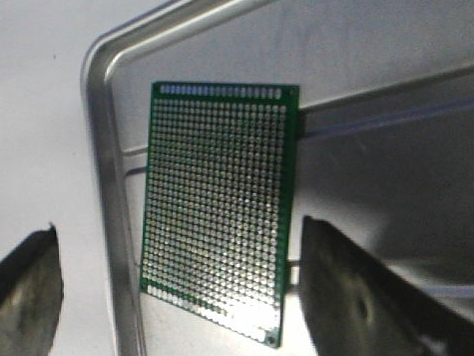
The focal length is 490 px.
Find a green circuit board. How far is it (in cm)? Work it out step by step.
Position in the image: (223, 139)
Edge pixels: (212, 320), (225, 84)
Size in pixels = sqrt((225 - 212)**2 + (320 - 84)**2) = 236 px
Real size ~ 7.9 cm
Depth = focal length * real size / size in pixels = 490 * 7.9 / 236 = 16.4 cm
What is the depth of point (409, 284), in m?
0.084
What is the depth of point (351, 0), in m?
0.135
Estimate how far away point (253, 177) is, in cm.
15.4
